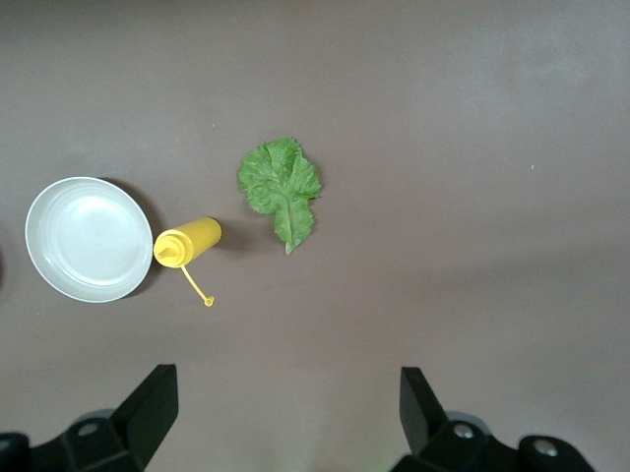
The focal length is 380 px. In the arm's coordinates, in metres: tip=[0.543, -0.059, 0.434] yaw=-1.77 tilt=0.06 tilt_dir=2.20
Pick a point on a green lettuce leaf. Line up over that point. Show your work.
Green lettuce leaf: pixel (279, 181)
Spot straight below the gripper: (318, 231)
Offset right in the image ≈ -0.059 m
Offset up in the image ≈ 0.078 m
Image right, in the arm's axes = (cos(yaw), sin(yaw)) = (cos(-1.77), sin(-1.77)) = (-0.198, -0.980)
Image up, in the arm's axes = (-sin(yaw), cos(yaw)) = (0.980, -0.198)
Move = offset right * image right + offset up * image up = -0.059 * (-0.198, -0.980) + 0.078 * (0.980, -0.198) = (0.088, 0.042) m
Target = tip + move = (0.543, -0.059) + (0.088, 0.042) = (0.631, -0.017) m
Length of the move = sqrt(0.088^2 + 0.042^2) = 0.098 m
Already lined up (within 0.02 m)? 0.098 >= 0.02, so no
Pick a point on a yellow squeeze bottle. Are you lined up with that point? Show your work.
Yellow squeeze bottle: pixel (182, 243)
Spot straight below the gripper: (318, 231)
Offset right in the image ≈ -0.163 m
Offset up in the image ≈ 0.006 m (as if seen from straight overhead; perspective puts the point's pixel below the landing spot)
Image right, in the arm's axes = (cos(yaw), sin(yaw)) = (cos(-1.77), sin(-1.77)) = (-0.198, -0.980)
Image up, in the arm's axes = (-sin(yaw), cos(yaw)) = (0.980, -0.198)
Move = offset right * image right + offset up * image up = -0.163 * (-0.198, -0.980) + 0.006 * (0.980, -0.198) = (0.038, 0.159) m
Target = tip + move = (0.543, -0.059) + (0.038, 0.159) = (0.581, 0.100) m
Length of the move = sqrt(0.038^2 + 0.159^2) = 0.163 m
Lined up (within 0.02 m)? 0.163 >= 0.02, so no
